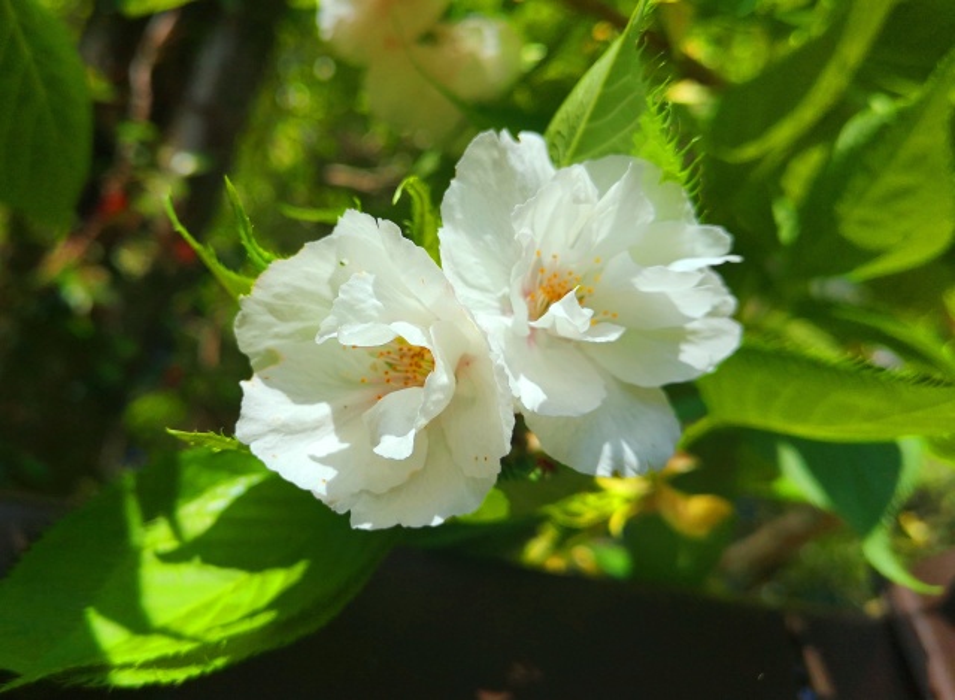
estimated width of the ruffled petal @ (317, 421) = 2 centimetres
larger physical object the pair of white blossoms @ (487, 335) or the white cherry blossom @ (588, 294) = the pair of white blossoms
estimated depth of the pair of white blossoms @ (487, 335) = 16 centimetres
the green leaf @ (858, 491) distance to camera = 21 centimetres
